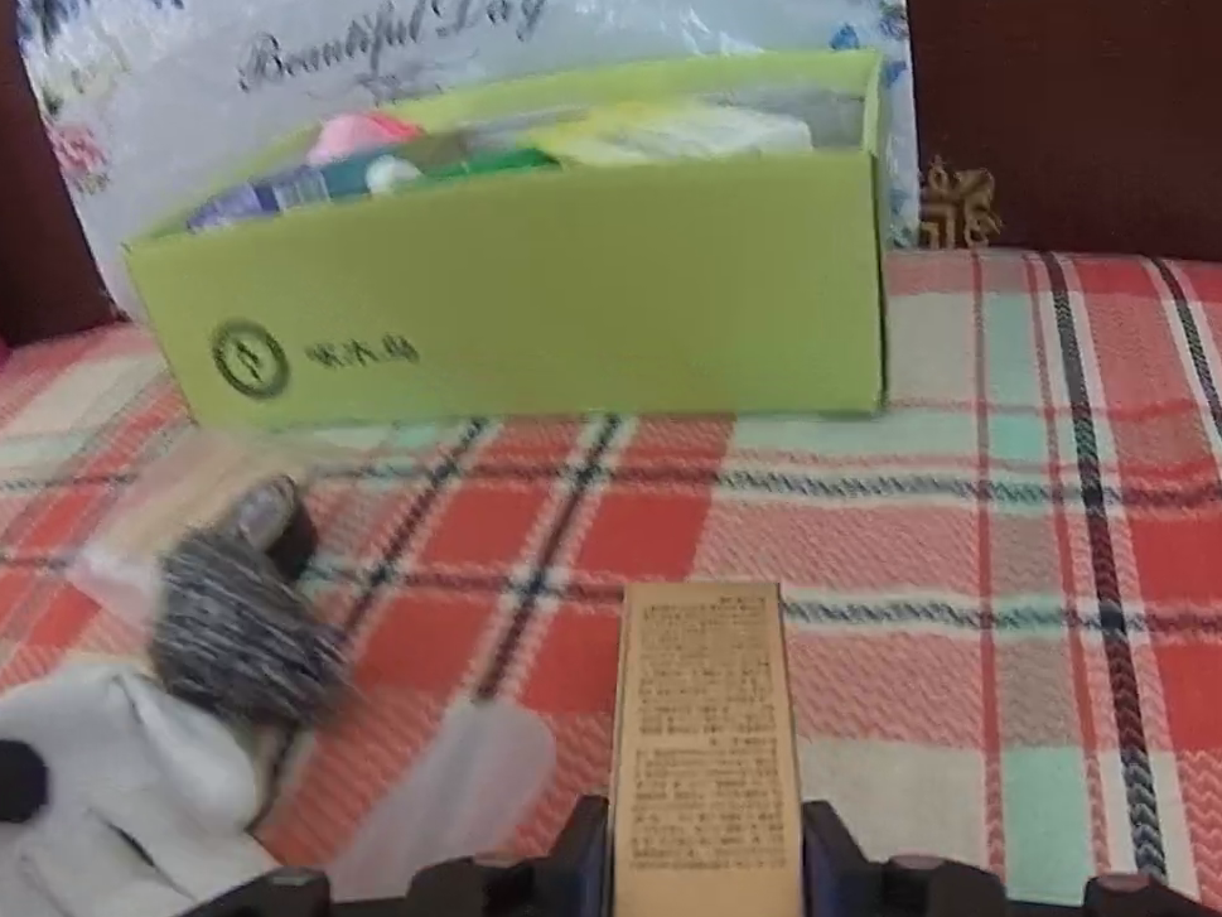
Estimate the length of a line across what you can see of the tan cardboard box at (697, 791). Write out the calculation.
Actual span: about 2.8 cm
Opposite edges: (609, 791), (800, 791)
Span in pixels = 800 - 609 = 191 px
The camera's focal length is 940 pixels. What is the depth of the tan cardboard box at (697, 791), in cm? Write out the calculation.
Depth = focal length * actual span / span in pixels = 940 * 2.8 / 191 = 13.8 cm
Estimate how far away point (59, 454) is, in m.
0.367
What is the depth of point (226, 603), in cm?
19.9
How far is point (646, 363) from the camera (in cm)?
29.5
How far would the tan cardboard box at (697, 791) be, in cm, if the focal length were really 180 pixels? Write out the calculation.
Depth = focal length * actual span / span in pixels = 180 * 2.8 / 191 = 2.6 cm
